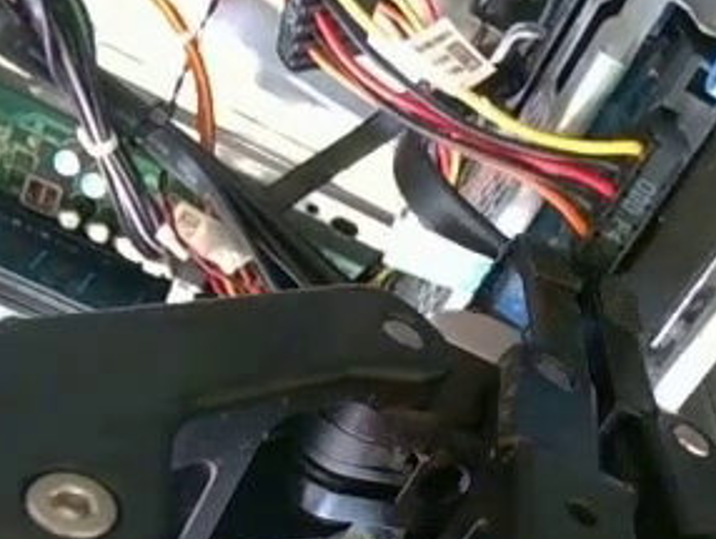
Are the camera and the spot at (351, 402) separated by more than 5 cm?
yep

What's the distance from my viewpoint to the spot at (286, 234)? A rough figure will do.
26 cm

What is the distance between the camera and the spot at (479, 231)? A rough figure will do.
15 cm

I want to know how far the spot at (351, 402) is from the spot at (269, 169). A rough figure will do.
23 cm

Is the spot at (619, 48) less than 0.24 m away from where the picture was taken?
yep

